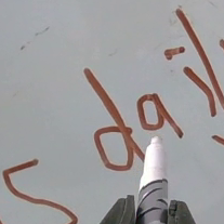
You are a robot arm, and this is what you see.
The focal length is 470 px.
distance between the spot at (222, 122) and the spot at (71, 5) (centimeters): 10.6
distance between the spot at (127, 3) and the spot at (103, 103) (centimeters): 5.7
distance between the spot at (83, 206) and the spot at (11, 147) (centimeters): 5.7
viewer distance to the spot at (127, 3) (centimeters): 25.3
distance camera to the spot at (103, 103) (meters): 0.272
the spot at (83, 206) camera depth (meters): 0.295
